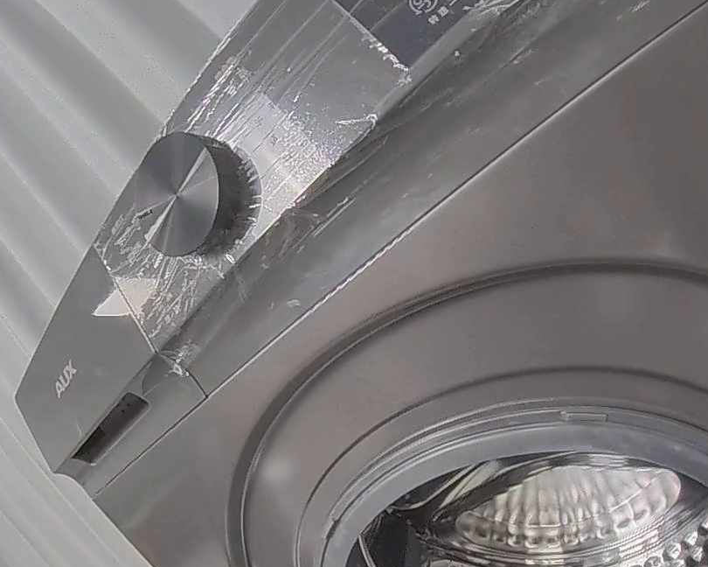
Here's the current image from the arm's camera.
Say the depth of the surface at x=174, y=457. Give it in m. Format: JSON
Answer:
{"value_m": 0.280}
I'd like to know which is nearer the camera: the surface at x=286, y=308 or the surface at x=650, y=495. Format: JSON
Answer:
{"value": "surface at x=286, y=308"}
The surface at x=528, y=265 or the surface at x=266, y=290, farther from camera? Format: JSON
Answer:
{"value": "surface at x=266, y=290"}
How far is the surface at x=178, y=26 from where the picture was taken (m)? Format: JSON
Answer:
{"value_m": 0.769}
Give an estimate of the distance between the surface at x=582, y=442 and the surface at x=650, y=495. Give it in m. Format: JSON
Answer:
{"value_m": 0.422}
